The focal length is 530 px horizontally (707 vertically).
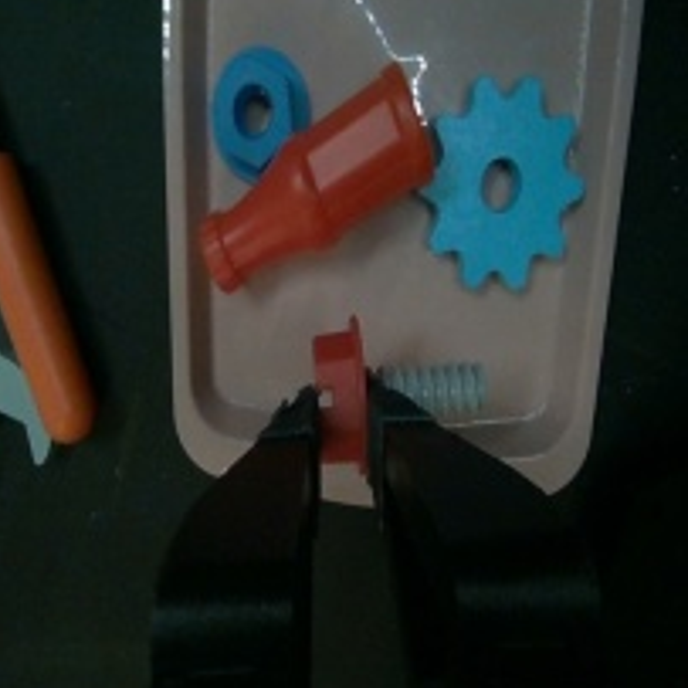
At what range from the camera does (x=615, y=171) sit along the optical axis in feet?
0.633

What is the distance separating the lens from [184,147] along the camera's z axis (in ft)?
0.616

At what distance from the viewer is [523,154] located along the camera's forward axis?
0.193 metres

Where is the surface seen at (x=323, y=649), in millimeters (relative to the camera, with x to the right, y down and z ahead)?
(-9, 103, 237)

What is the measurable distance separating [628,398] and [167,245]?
18.9 cm

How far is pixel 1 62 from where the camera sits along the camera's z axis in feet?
0.657

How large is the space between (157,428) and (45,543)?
69mm

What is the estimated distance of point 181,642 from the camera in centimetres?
6.9

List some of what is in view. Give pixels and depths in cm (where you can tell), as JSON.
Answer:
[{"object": "little blue threaded bolt", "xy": [449, 391]}, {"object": "blue gear", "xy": [516, 181], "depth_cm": 19.7}, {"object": "blue ring", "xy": [255, 103]}, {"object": "pale pink tray", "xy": [594, 238], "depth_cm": 19.6}, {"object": "small red screw", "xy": [344, 357]}, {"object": "large red bolt", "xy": [323, 181], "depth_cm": 17.1}]

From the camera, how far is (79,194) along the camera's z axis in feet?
0.679

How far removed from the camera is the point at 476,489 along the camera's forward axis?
8.8 centimetres

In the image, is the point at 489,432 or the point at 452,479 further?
the point at 489,432

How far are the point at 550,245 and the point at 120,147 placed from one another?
166 millimetres

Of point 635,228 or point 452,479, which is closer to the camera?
point 452,479

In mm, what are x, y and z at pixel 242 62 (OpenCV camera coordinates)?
(-36, -74, 185)

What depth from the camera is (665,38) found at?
19.7cm
